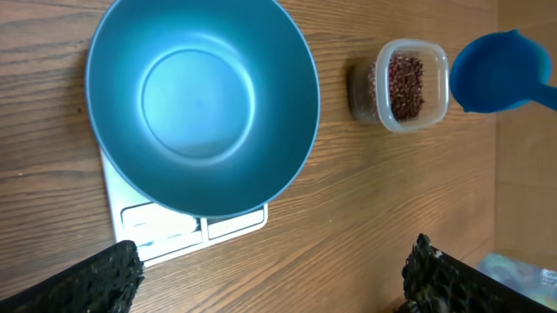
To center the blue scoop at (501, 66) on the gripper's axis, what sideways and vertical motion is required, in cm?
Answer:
right by 24.3 cm; up by 2.7 cm
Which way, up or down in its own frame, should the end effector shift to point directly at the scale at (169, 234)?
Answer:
down
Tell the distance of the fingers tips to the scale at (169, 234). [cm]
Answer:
20.0 cm
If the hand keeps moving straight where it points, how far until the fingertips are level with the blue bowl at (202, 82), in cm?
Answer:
18.2 cm
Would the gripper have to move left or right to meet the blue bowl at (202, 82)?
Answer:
left
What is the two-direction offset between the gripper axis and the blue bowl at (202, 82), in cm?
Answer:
left by 6.8 cm; up by 2.2 cm
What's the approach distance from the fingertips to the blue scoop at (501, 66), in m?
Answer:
0.249 m
